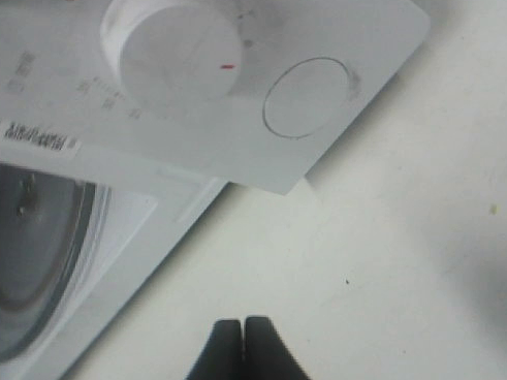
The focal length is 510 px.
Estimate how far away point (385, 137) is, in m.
0.217
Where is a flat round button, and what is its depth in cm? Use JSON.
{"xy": [310, 96], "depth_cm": 18.8}
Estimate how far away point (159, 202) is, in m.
0.209
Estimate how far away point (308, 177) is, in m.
0.244
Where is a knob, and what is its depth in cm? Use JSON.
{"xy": [171, 45], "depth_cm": 13.9}
